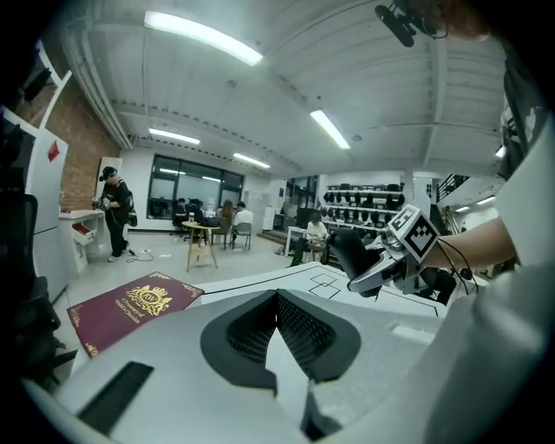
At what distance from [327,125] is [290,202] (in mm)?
3802

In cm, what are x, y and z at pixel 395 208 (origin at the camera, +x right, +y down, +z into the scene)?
(259.4, -31.5, 227.2)

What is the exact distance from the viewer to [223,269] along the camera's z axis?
205.3cm

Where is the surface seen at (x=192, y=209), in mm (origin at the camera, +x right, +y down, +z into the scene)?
(-2050, -334, 2898)

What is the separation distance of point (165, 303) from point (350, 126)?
3060mm

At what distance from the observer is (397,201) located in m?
2.220

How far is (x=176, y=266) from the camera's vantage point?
1.756 metres

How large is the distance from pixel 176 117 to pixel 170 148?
1.919 m

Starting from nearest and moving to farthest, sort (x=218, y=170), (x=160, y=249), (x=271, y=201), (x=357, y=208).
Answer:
(x=160, y=249) < (x=357, y=208) < (x=218, y=170) < (x=271, y=201)

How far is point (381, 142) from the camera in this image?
2.057 metres

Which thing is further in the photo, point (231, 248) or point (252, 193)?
point (252, 193)

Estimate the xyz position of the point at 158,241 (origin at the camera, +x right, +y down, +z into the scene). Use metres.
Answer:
(-2.931, 0.462, 2.585)

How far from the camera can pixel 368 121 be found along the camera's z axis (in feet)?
5.431

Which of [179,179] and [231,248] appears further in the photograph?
[179,179]

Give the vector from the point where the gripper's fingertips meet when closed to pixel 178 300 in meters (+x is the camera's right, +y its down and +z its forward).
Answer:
(-0.186, 0.088, 0.074)

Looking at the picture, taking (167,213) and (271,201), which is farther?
(271,201)

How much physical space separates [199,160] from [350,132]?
4.571m

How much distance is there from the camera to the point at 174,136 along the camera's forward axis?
2177 mm

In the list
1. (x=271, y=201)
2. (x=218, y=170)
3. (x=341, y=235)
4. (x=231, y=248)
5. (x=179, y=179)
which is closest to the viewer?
(x=341, y=235)

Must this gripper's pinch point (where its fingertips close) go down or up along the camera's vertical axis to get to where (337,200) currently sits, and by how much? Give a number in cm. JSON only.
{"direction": "up", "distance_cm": 62.7}

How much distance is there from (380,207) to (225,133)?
4.033 meters

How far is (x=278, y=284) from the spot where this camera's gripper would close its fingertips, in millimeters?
326

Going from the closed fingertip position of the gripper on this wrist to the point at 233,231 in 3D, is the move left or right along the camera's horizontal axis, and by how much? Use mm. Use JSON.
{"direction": "left", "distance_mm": 1048}

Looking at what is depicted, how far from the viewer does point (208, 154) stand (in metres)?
4.044

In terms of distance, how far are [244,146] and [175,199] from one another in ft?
9.471

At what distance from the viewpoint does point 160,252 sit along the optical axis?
2.062m

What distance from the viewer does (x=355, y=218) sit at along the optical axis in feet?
9.420
